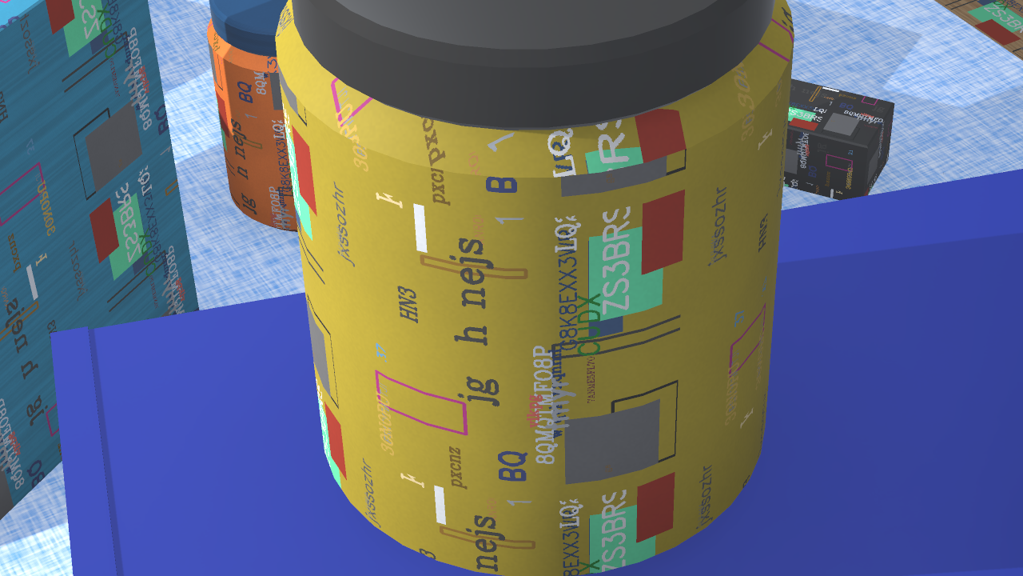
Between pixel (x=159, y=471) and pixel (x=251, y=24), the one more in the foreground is pixel (x=159, y=471).
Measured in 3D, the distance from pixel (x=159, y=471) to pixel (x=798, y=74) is 71 cm.
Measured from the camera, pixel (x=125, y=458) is 40 cm away.
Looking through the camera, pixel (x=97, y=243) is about 82 cm away.
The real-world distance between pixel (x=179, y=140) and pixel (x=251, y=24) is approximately 15 cm.
